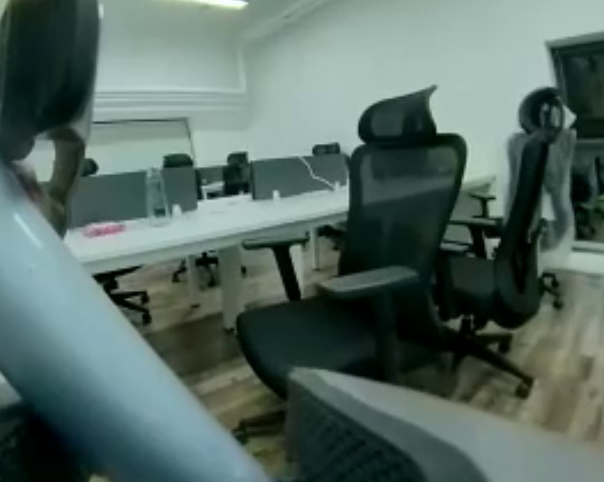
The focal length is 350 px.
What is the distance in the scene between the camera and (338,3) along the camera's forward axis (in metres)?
3.607

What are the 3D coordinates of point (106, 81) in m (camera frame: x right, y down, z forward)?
(-2.339, -2.011, 3.539)

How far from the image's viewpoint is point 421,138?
107.6cm

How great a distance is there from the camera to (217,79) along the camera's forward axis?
15.083ft

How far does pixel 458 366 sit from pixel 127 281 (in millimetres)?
2772

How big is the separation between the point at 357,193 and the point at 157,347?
56.57 inches

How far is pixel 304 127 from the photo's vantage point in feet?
14.744

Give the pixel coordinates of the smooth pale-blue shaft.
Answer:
[70,306]

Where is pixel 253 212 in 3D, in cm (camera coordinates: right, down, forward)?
(-22.4, -13.5, 164.1)

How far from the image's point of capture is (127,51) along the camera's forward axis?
3.624m

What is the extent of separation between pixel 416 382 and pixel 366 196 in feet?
2.890

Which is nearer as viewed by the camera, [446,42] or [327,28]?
[446,42]

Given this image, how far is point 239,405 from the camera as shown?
144.8 centimetres

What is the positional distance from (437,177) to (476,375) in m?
1.087

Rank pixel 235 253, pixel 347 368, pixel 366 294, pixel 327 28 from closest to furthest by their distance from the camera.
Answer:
pixel 366 294 < pixel 347 368 < pixel 235 253 < pixel 327 28

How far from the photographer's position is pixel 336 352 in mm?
984

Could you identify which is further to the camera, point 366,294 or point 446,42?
point 446,42

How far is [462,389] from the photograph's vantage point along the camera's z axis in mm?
1522
